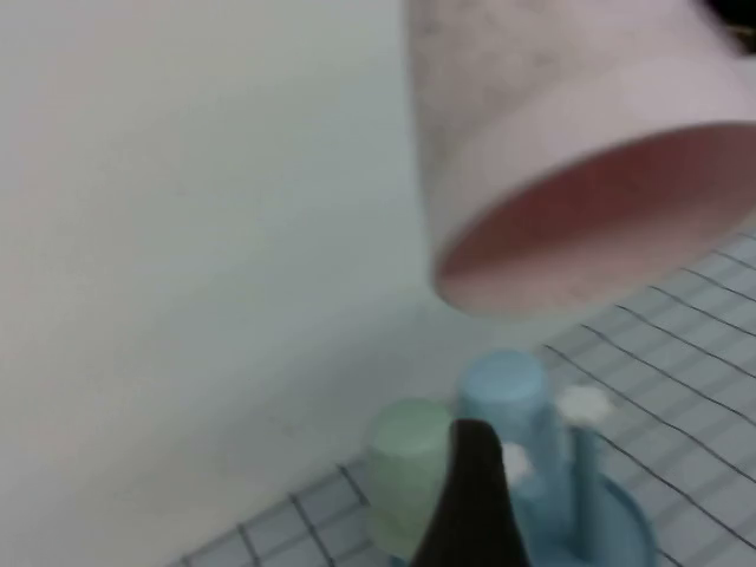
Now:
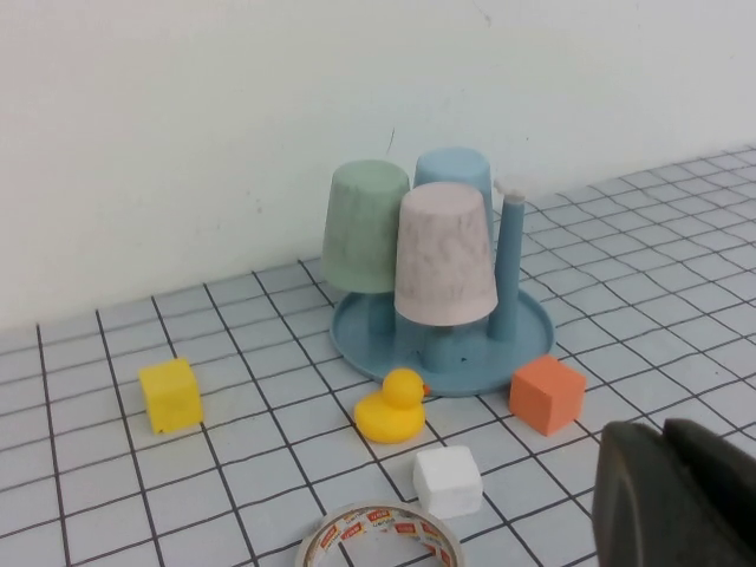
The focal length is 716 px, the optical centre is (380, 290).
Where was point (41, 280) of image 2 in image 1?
out of view
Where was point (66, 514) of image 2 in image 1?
out of view
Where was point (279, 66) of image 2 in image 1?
[279, 284]
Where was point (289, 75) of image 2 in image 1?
[292, 288]
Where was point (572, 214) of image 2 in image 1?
[635, 338]
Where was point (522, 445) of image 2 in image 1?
out of view
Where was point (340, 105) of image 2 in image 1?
[355, 300]
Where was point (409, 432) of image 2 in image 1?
out of view
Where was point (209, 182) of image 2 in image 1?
[225, 423]
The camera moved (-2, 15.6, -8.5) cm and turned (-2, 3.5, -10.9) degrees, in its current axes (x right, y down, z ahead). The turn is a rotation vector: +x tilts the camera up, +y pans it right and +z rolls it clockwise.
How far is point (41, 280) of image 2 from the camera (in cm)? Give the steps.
In image 1: out of view, so can't triangulate
Depth by eye ≈ 62.3 cm
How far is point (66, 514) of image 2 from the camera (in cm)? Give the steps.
In image 1: out of view, so can't triangulate
Depth by eye ≈ 44.5 cm
